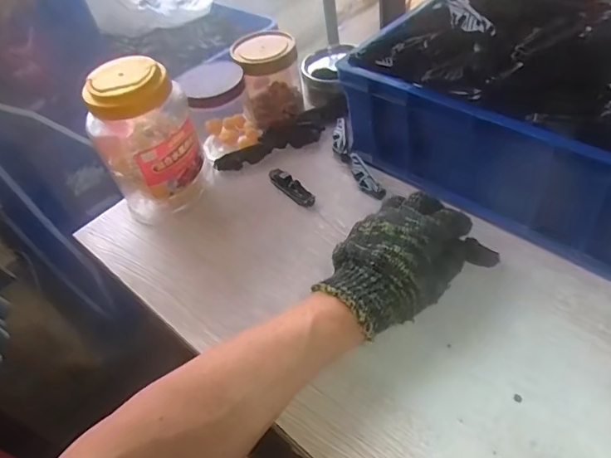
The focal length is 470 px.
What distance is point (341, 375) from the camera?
39.8 centimetres

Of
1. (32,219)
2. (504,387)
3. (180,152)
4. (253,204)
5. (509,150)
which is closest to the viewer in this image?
(504,387)

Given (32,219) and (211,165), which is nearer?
(211,165)

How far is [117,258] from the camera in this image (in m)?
0.53

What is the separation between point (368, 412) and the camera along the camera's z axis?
380 millimetres

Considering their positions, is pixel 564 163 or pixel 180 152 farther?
pixel 180 152

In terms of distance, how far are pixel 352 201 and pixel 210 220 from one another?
16.8cm

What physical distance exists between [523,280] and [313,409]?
0.23 m

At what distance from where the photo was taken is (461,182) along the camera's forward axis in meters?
0.50

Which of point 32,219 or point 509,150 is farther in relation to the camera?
point 32,219

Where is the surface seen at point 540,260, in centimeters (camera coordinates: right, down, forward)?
(22.4, 3.1, 44.8)

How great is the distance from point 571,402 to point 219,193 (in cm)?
42.3

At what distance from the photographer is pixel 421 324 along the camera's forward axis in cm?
42.4

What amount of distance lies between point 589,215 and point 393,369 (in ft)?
0.70

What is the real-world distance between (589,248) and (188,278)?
389 millimetres

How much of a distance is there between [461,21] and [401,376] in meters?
0.32

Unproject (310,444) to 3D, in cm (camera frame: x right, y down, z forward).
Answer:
(0.4, 16.8, 36.6)

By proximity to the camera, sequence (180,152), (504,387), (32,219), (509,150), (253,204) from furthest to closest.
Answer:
(32,219) > (253,204) > (180,152) > (509,150) > (504,387)

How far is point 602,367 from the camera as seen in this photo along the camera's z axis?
0.38 metres

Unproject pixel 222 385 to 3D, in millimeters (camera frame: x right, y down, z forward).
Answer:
(-59, 112, 335)

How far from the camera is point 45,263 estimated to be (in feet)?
3.69

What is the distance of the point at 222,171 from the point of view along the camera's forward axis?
24.02 inches

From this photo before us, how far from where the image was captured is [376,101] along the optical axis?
0.51 meters
